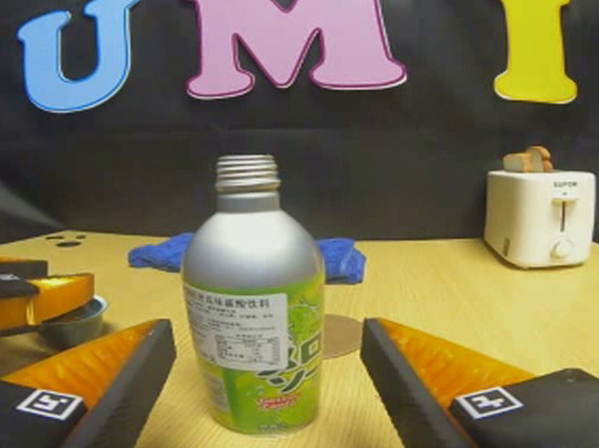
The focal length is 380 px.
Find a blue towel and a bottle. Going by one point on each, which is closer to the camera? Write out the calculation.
Blue towel: at (152, 254), depth ≈ 59.4 cm
Bottle: at (252, 263), depth ≈ 15.4 cm
Comparison: 15.4 < 59.4
Closer to the camera: bottle
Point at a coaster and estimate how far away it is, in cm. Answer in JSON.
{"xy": [342, 328], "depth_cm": 34.4}
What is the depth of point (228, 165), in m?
0.167
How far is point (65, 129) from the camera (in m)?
0.707
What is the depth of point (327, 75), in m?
0.600
